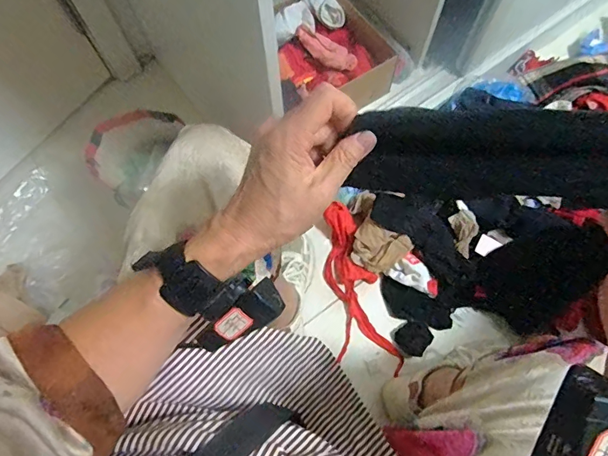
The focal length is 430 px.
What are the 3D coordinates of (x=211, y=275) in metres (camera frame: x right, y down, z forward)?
(-0.065, 0.033, 0.305)

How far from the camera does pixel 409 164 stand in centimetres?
29.7

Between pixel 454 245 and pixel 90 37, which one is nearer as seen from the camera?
pixel 454 245

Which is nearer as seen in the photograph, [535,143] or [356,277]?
[535,143]

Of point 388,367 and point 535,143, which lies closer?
point 535,143

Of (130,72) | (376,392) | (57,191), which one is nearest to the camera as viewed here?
(376,392)

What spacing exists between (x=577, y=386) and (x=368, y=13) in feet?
3.591

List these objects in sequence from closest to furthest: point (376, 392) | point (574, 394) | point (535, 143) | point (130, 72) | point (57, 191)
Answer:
point (574, 394) < point (535, 143) < point (376, 392) < point (57, 191) < point (130, 72)

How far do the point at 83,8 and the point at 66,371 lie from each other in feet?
3.224

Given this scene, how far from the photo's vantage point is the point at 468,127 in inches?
10.90

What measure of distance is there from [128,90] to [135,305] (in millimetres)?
1027

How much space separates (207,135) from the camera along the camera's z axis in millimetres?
478

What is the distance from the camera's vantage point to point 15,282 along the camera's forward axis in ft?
2.947

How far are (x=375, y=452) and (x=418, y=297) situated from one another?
20.87 inches

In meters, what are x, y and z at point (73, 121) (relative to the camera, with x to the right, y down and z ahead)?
(-0.556, -0.258, 1.040)

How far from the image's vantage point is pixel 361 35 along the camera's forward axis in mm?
948

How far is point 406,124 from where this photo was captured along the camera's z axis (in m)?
0.289

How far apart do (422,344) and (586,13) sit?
1010mm

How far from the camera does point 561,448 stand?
22.2cm

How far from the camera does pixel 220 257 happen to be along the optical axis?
0.298 m

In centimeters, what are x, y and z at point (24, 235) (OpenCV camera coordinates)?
(-60.6, 1.7, 93.4)

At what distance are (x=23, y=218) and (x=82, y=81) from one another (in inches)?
15.14

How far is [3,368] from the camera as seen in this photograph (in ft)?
0.915
